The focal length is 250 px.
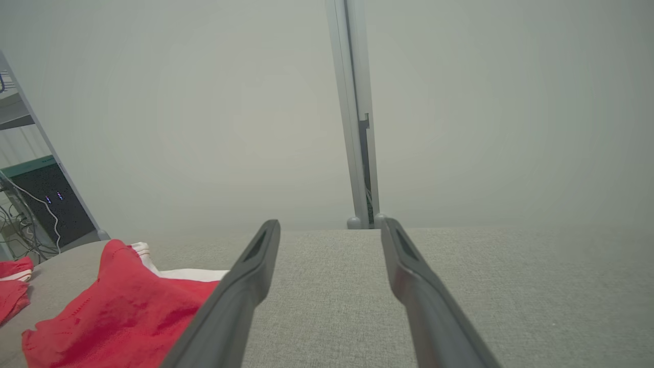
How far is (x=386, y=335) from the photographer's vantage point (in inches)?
8.25

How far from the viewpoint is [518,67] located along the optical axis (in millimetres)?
474

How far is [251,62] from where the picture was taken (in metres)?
0.574

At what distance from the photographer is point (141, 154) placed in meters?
0.750

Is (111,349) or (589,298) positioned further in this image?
(589,298)

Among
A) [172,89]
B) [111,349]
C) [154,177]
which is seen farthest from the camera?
[154,177]

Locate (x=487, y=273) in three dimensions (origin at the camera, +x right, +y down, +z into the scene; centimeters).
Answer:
(16.8, 7.3, 26.1)

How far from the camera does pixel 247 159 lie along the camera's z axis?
687 millimetres

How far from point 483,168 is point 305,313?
21.08 inches

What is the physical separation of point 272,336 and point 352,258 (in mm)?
133

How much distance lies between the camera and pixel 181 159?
731mm

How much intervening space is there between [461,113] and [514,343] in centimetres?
48.1

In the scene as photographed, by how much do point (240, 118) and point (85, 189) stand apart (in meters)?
0.701

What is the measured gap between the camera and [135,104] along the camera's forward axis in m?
0.679

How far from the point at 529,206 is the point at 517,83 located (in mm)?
283

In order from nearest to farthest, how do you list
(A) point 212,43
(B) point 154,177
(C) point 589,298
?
1. (C) point 589,298
2. (A) point 212,43
3. (B) point 154,177

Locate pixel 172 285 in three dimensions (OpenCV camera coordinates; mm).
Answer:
(-133, 71, 215)

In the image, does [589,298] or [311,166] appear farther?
[311,166]

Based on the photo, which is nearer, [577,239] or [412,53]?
[577,239]

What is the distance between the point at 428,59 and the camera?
505 millimetres

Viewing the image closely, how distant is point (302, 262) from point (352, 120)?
393 millimetres

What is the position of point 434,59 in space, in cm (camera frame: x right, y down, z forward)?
(21.7, -29.4, 50.2)

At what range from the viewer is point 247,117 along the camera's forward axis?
635 millimetres
